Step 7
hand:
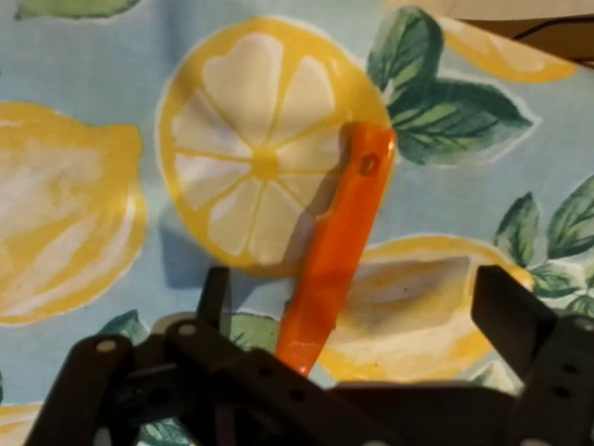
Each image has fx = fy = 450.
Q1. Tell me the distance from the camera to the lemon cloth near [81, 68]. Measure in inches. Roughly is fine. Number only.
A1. 5

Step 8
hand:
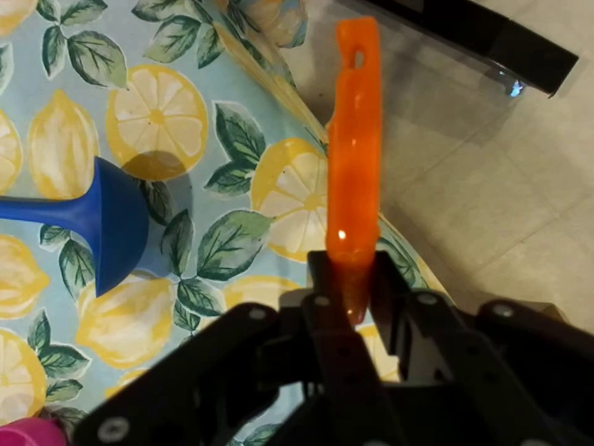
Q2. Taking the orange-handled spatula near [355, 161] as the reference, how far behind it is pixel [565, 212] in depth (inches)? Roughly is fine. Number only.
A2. 31

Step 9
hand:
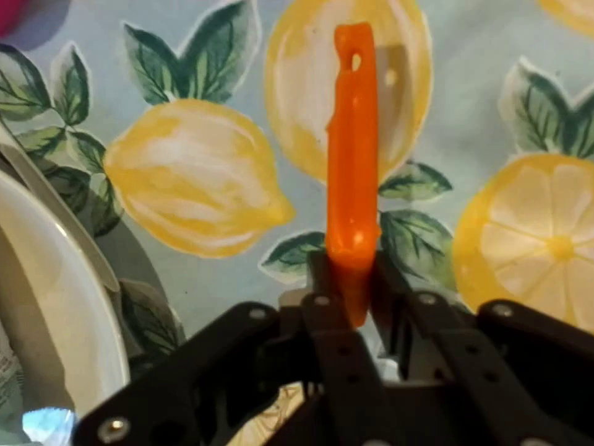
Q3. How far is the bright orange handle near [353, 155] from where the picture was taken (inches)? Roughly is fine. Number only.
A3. 6

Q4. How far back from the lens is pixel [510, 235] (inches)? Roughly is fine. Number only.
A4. 8

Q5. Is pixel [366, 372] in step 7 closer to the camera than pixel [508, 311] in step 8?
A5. No.

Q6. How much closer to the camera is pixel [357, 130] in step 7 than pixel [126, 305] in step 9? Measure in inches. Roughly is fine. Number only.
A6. 3

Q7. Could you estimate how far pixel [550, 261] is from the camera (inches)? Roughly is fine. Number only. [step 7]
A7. 7

